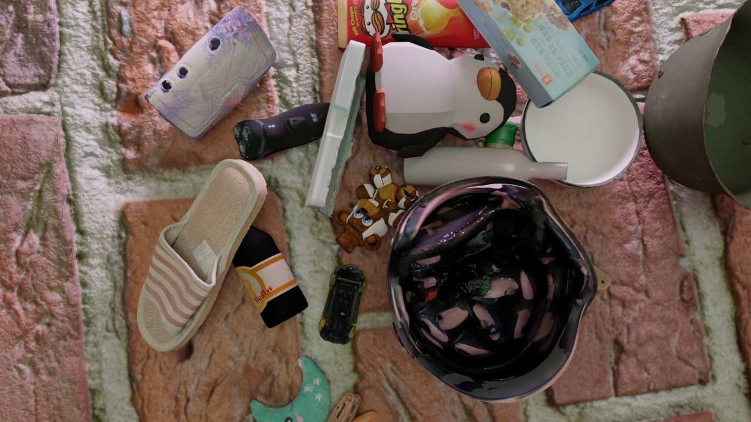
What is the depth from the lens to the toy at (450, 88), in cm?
67.9
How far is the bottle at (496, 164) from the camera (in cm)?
67.3
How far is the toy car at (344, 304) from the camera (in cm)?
70.1
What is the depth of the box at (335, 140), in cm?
66.4
